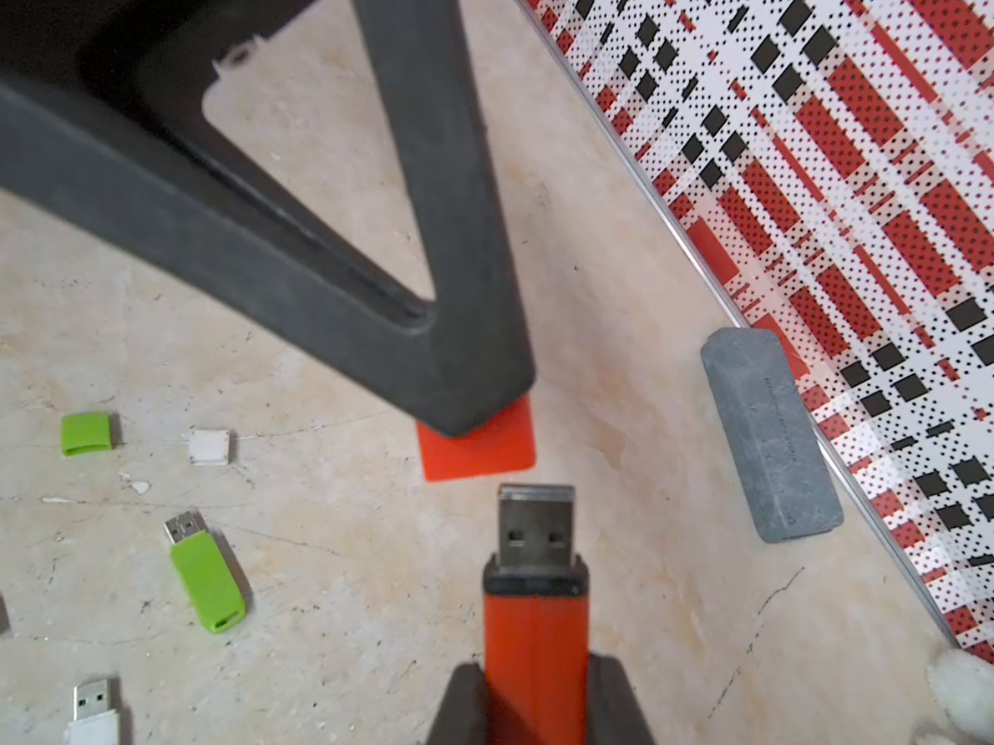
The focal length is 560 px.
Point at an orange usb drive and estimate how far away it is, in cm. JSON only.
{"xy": [535, 579], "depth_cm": 8.9}
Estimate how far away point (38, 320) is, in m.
0.286
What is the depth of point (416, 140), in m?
0.062
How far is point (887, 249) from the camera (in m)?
0.463
